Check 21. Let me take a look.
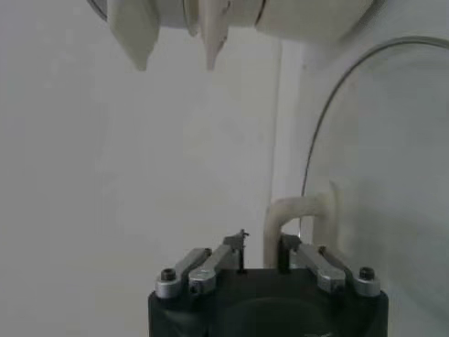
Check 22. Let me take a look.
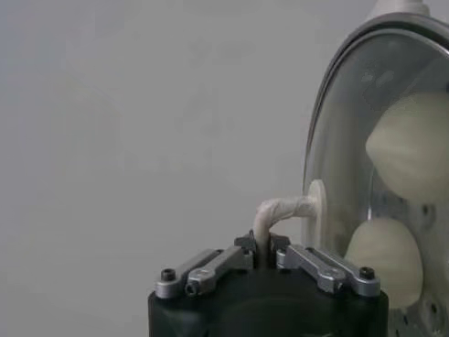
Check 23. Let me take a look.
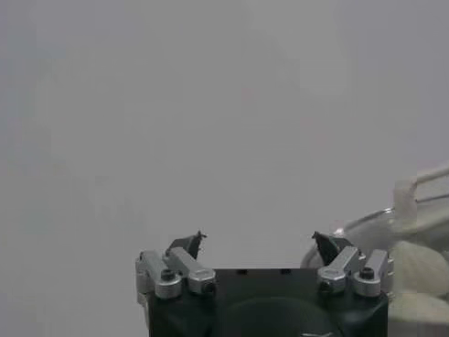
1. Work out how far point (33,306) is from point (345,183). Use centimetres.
57.7 centimeters
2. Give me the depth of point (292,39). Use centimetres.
54.8 centimeters
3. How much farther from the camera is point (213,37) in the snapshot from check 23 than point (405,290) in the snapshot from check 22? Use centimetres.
27.8 centimeters
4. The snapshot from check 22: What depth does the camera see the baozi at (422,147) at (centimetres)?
18.6 centimeters
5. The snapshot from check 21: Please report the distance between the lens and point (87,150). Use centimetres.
51.1 centimeters
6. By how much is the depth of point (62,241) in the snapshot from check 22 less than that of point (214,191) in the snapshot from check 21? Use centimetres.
8.0 centimeters
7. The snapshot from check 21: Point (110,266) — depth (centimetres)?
51.1 centimeters
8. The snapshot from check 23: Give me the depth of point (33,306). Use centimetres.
50.0 centimeters
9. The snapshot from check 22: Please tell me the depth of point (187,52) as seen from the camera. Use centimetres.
54.4 centimeters
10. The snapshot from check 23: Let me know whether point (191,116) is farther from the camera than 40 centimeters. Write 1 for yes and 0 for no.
1
